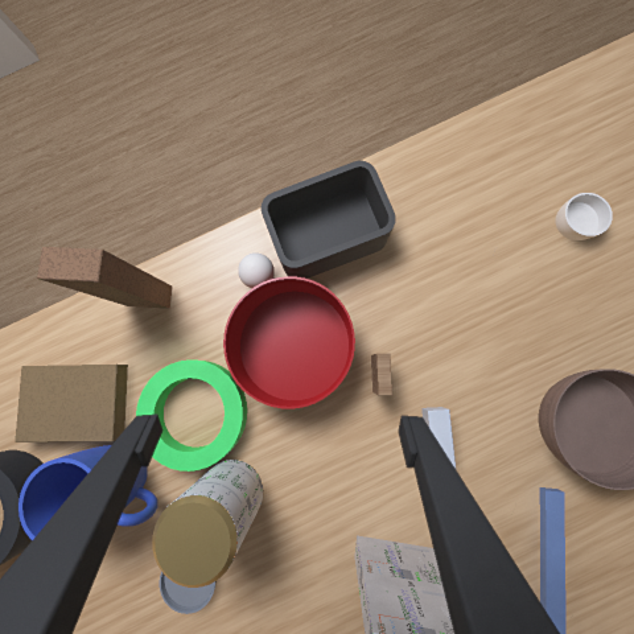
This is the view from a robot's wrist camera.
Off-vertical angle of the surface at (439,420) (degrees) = 90
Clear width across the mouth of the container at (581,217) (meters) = 0.045
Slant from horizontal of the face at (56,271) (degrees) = 1
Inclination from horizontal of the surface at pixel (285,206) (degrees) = 90
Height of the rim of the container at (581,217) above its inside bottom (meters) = 0.016
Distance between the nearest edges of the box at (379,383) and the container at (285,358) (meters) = 0.022
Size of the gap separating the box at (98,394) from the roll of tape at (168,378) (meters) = 0.024
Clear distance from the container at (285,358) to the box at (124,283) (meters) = 0.088
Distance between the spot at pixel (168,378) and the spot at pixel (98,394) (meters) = 0.078
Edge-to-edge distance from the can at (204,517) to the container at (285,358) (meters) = 0.073
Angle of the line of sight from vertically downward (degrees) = 8
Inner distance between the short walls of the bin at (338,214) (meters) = 0.113
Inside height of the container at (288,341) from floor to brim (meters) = 0.058
